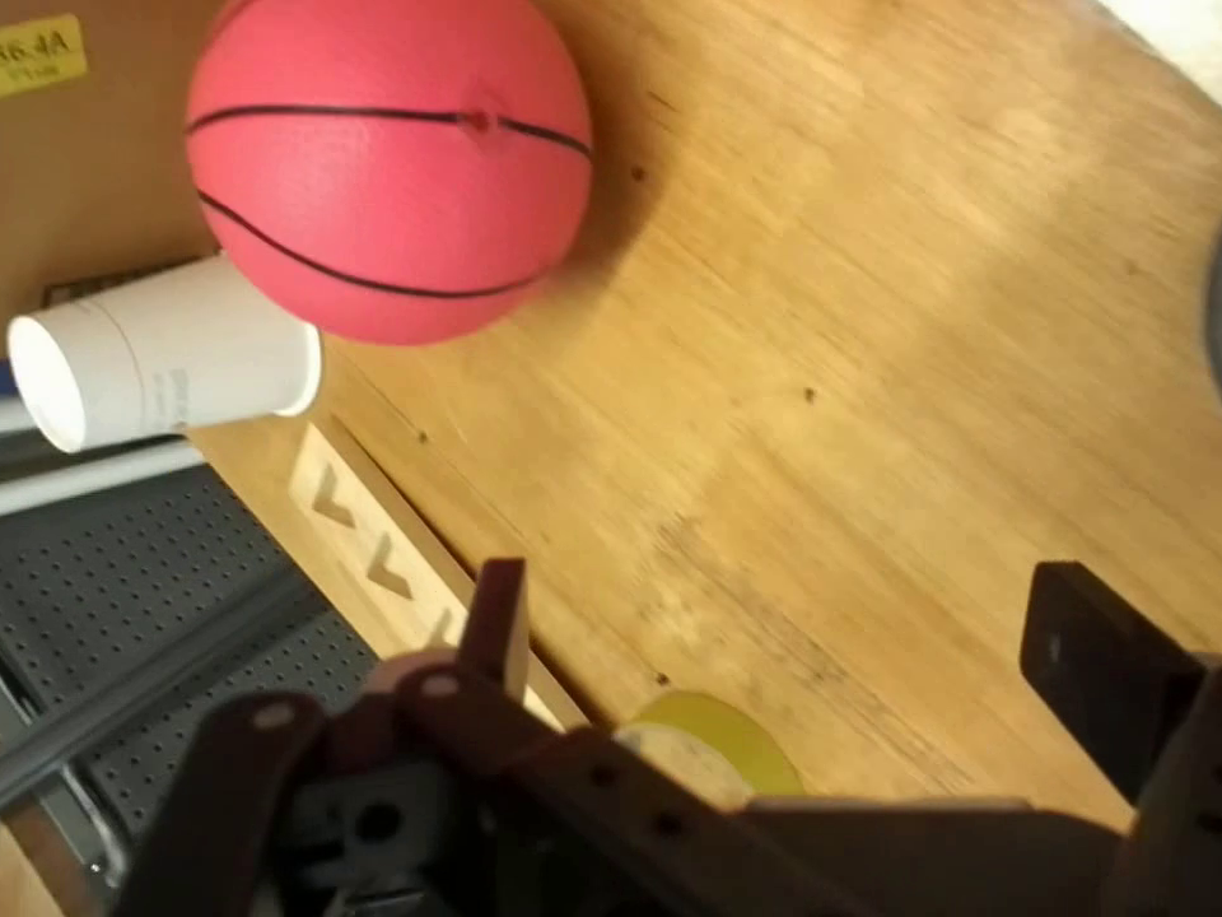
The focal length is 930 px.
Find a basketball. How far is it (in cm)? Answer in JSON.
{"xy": [392, 144], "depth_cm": 23.1}
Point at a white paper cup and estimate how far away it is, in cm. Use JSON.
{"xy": [167, 354], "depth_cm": 39.8}
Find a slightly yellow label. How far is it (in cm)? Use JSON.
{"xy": [3, 61], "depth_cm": 31.6}
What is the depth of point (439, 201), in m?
0.24
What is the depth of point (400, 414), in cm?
42.9
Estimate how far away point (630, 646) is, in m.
0.38
